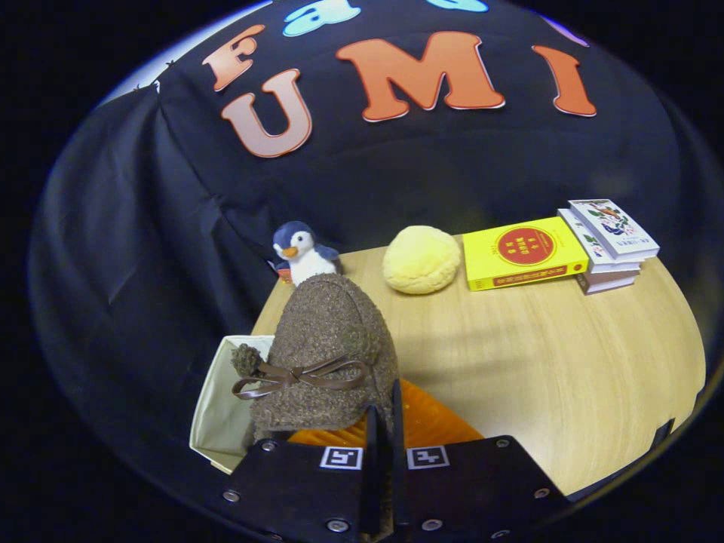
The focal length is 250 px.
| the toy penguin seen at (x=302, y=253) depth estimate | 564 millimetres |
| the brown woolly shoe seen at (x=323, y=355) depth estimate | 126 millimetres |
| the yellow round cushion seen at (x=421, y=259) depth estimate | 469 millimetres |
| the yellow book seen at (x=523, y=253) depth estimate | 442 millimetres |
| the open storage box seen at (x=217, y=407) depth estimate | 299 millimetres |
| the wooden bench seen at (x=575, y=362) depth estimate | 270 millimetres |
